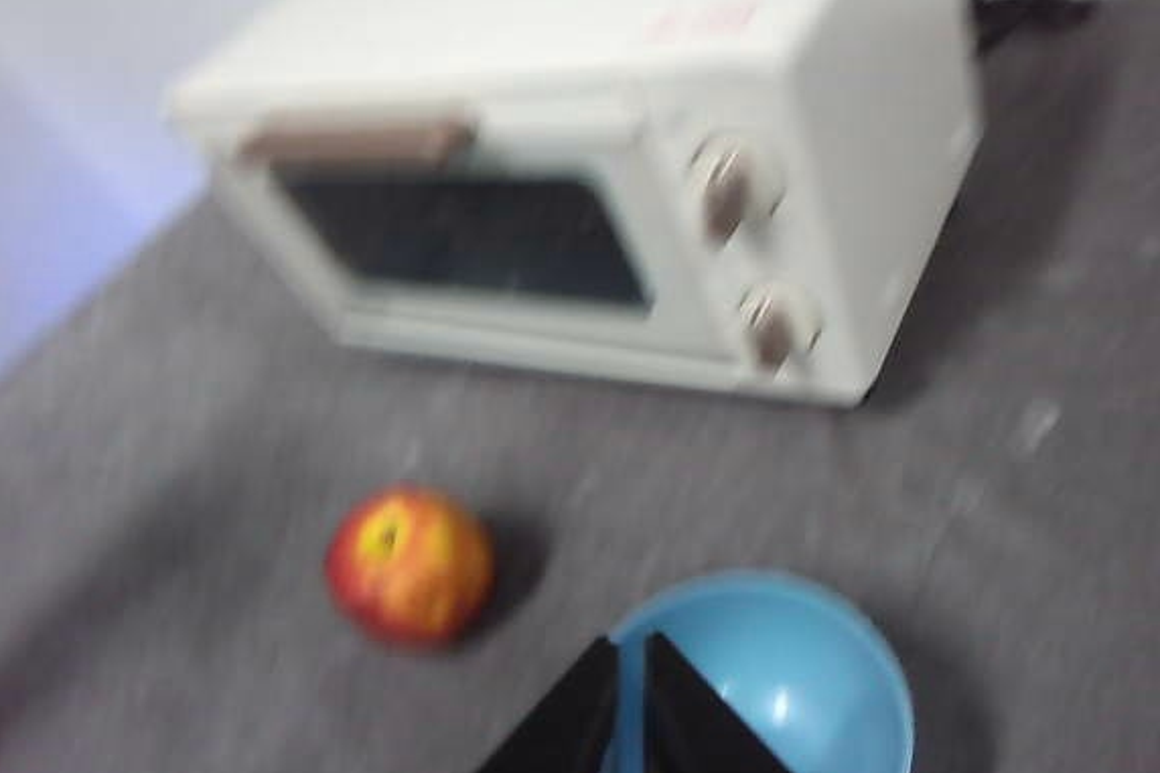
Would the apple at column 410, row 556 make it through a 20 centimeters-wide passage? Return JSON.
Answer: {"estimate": true}
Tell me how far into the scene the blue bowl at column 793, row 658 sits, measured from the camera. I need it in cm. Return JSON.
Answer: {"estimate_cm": 35.1}
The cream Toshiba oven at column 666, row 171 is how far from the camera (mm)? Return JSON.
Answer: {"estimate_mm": 360}
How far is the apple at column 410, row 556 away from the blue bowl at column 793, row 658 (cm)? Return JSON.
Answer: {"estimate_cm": 17.3}
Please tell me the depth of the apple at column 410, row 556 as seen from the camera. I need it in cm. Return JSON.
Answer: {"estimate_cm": 40.8}
